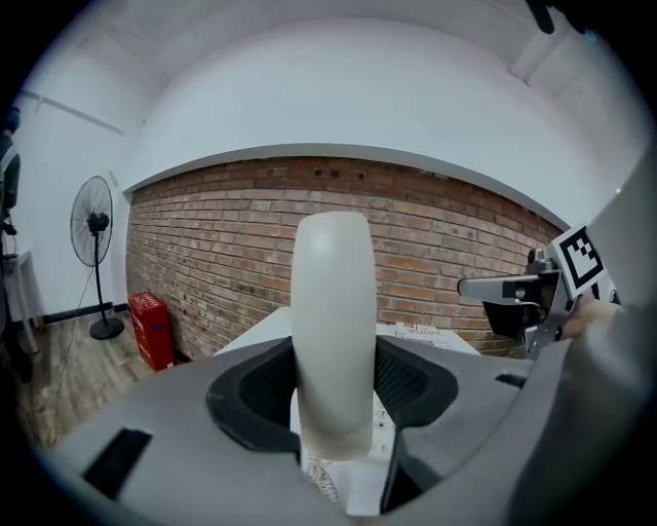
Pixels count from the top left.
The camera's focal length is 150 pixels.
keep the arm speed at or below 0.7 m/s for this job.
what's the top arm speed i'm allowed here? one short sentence the arm can go up to 0.7 m/s.
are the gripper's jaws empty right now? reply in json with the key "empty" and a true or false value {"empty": false}
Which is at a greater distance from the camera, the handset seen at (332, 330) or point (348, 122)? point (348, 122)
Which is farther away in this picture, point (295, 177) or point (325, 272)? point (295, 177)
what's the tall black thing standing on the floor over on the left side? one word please fan
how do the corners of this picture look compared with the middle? the corners go dark, while the middle is bright enough to see clearly.
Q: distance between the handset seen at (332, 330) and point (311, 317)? 1.5 cm
